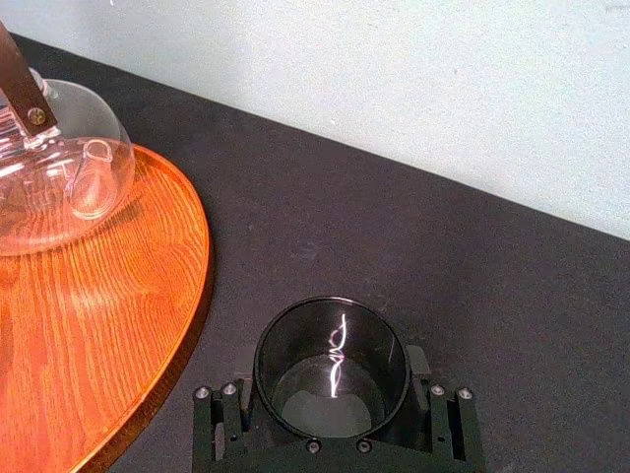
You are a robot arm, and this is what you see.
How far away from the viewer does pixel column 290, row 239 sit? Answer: 28.8 centimeters, roughly.
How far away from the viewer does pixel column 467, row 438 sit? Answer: 13.8 centimeters, roughly.
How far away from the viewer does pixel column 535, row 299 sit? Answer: 25.0 centimeters, roughly.
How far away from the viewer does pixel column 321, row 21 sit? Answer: 31.6 centimeters, roughly.
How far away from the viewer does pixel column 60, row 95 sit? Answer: 26.6 centimeters, roughly.
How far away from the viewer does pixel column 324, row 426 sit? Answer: 18.5 centimeters, roughly.
